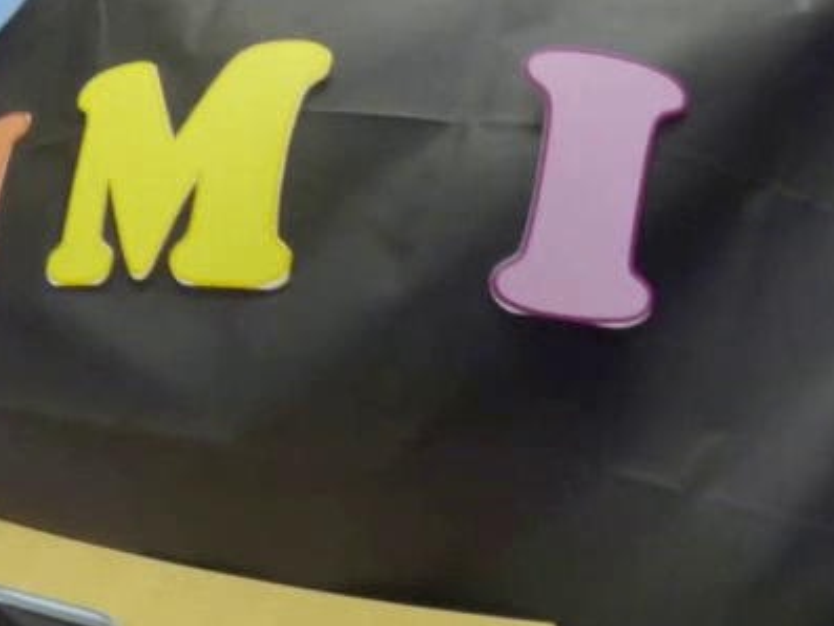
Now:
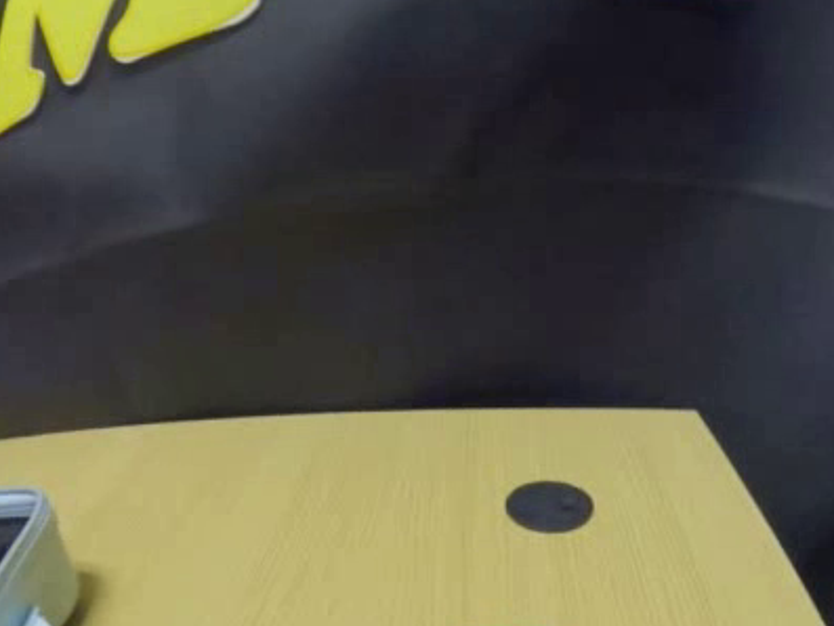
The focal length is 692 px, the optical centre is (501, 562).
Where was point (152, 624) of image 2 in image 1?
out of view
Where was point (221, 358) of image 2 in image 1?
[220, 531]
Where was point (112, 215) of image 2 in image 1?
[157, 404]
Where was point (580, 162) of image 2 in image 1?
[502, 438]
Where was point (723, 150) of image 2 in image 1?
[610, 436]
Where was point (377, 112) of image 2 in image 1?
[365, 377]
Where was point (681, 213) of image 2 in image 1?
[570, 481]
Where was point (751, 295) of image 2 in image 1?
[613, 543]
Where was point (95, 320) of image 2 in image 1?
[129, 480]
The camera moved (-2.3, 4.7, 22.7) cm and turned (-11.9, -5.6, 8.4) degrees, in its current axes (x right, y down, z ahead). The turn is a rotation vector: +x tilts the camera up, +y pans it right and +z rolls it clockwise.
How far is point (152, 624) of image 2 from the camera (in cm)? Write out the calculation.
In image 1: out of view, so can't triangulate
Estimated depth ≈ 35.3 cm
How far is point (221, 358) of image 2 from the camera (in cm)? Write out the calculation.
In image 1: (220, 531)
Lens distortion: too large to triangulate
Estimated depth ≈ 55.8 cm
